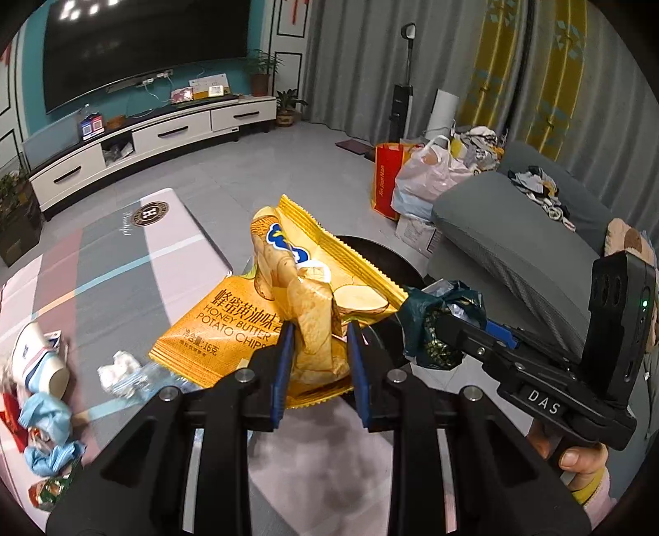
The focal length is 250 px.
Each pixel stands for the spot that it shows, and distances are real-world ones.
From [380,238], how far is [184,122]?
5.057 feet

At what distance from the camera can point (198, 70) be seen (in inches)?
54.40

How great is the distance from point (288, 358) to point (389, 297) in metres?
0.064

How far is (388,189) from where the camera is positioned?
1129mm

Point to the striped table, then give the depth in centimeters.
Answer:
(124, 264), 31.4 centimeters

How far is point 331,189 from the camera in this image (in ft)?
4.471

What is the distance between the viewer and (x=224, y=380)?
7.3 centimetres

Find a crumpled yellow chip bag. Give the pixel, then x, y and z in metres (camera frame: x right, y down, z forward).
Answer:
(305, 289), at (-0.006, 0.011, 0.114)

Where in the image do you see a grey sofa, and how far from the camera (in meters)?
(515,231), 0.565 meters

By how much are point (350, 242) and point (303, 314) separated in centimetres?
29.8

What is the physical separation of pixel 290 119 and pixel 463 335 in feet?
8.170

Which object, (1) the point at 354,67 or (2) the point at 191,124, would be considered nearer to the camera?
(2) the point at 191,124

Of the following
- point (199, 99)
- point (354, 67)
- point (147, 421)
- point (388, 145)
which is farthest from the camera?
point (354, 67)

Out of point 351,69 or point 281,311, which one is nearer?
point 281,311

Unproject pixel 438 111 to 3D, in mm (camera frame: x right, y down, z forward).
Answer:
(768, -988, 1274)

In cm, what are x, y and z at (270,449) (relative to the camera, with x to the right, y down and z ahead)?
(-4.5, 17.2, 18.8)

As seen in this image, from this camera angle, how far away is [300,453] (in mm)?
188

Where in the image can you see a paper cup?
(37, 363)

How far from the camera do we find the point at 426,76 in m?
1.341

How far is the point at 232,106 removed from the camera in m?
1.576

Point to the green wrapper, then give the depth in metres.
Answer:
(428,313), 0.154 metres

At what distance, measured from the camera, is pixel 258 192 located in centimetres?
127.5
